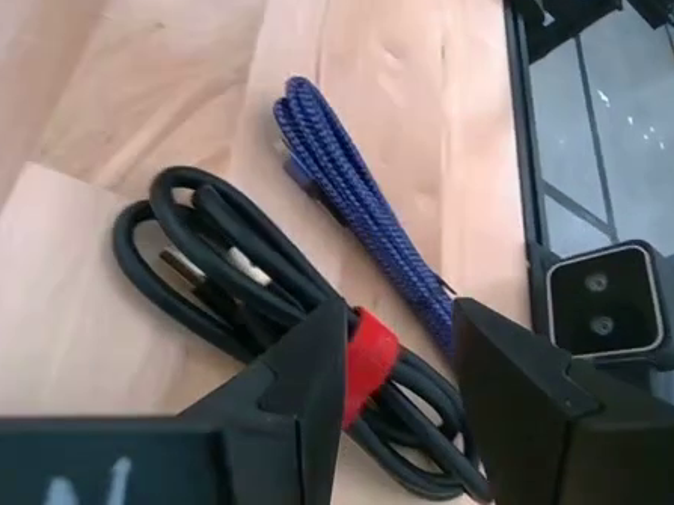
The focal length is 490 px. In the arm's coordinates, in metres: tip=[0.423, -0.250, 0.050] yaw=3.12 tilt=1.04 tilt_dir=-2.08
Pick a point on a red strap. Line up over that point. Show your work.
Red strap: pixel (367, 362)
Going straight down, the gripper lands at: (293, 367)
Error right in the picture ≈ 0.007 m
Error up in the picture ≈ -0.003 m
Picture right, in the arm's axes = (cos(yaw), sin(yaw)) = (cos(3.12), sin(3.12)) = (-1.000, 0.022)
Picture up, in the arm's axes = (-sin(yaw), cos(yaw)) = (-0.022, -1.000)
Move = error right · picture right + error up · picture up = 0.007 · (-1.000, 0.022) + (-0.003) · (-0.022, -1.000) = (-0.007, 0.003) m
New position = tip + move = (0.423, -0.250) + (-0.007, 0.003) = (0.416, -0.247) m
Length of the move = √((-0.007)² + 0.003²) = 0.008 m
Lined up already (within 0.02 m)? 0.008 < 0.02, so yes
